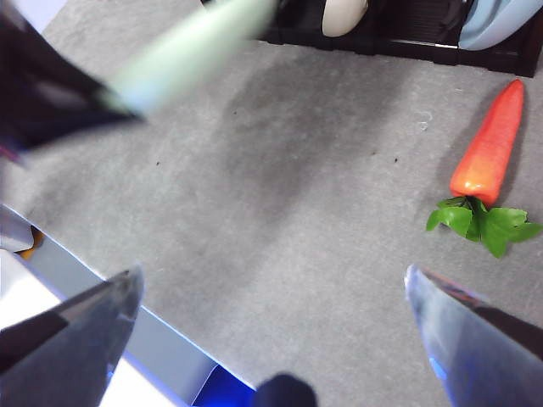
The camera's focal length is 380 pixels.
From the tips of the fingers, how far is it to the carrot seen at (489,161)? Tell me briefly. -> About 26.9cm.
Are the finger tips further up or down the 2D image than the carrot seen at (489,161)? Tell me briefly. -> In the 2D image, the finger tips appear further down.
